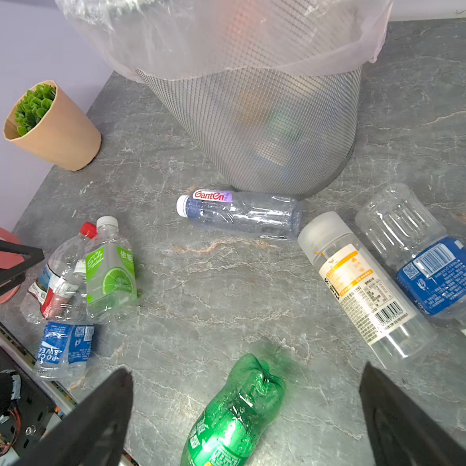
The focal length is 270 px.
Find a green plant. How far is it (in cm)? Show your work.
Position in the image: (36, 103)
Opposite edges: (17, 128), (49, 85)
Size in pixels = √((49 − 17)² + (128 − 85)²) = 54 px
Actual size ≈ 10.2 cm
Depth = focal length × actual size ÷ size in pixels = 270 × 10.2 ÷ 54 = 51.0 cm
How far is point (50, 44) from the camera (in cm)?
62.2
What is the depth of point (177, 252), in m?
0.42
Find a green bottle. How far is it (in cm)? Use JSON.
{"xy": [243, 409], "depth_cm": 26.4}
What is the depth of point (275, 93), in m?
0.22
